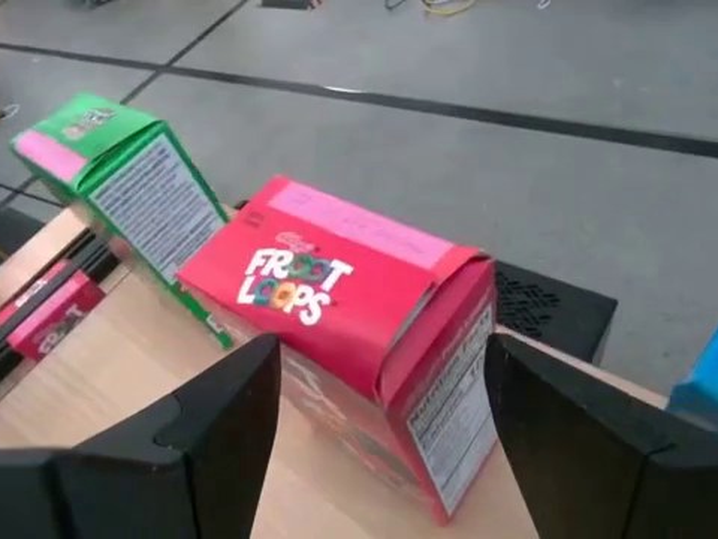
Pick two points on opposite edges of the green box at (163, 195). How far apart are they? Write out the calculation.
True span: about 4.1 cm
Opposite edges: (125, 239), (192, 164)
Apparent span = sqrt((192 - 125)^2 + (239 - 164)^2) = 101 px
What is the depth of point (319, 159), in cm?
197.7
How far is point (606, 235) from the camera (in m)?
1.383
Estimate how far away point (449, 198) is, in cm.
164.4
